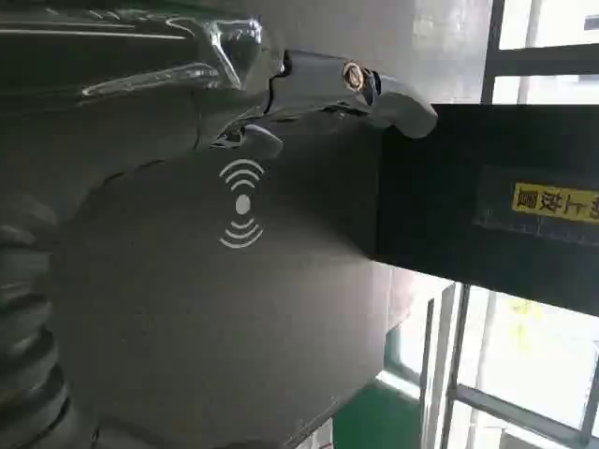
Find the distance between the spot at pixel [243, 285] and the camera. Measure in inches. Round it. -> About 10 in from the camera.
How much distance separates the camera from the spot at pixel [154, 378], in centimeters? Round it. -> It's 21 cm away.
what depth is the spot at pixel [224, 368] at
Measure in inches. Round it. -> 10 in, roughly.
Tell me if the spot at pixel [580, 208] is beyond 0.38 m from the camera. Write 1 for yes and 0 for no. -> 0
